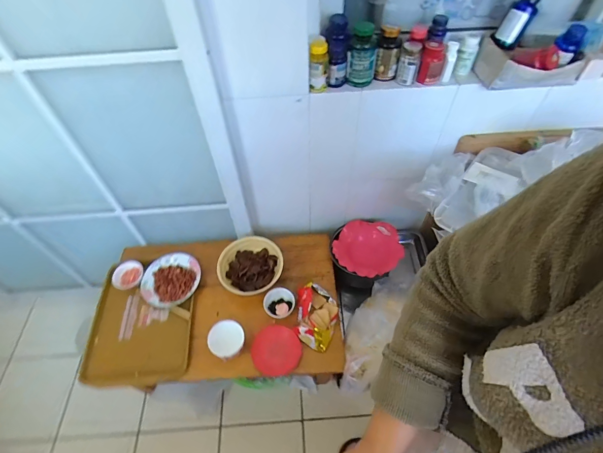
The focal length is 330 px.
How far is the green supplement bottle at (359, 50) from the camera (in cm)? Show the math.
Opposite edges: (365, 21), (359, 87)
True span: about 16.2 cm
Apparent span = sqrt((365 - 359)^2 + (87 - 21)^2) = 66 px
Distance = focal length * true span / apparent span = 330 * 16.2 / 66 = 81.0 cm
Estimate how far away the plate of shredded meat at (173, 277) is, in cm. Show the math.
Opposite edges: (140, 280), (200, 280)
True span: about 20.5 cm
Apparent span = 200 - 140 = 60 px
Distance = focal length * true span / apparent span = 330 * 20.5 / 60 = 112.8 cm
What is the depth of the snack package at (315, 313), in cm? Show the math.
Opposite edges: (318, 285), (317, 352)
True span: about 21.3 cm
Apparent span = sqrt((318 - 317)^2 + (352 - 285)^2) = 67 px
Distance = focal length * true span / apparent span = 330 * 21.3 / 67 = 104.9 cm
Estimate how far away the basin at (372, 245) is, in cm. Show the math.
Opposite edges: (331, 248), (404, 248)
True span: about 26.7 cm
Apparent span = 404 - 331 = 73 px
Distance = focal length * true span / apparent span = 330 * 26.7 / 73 = 120.7 cm
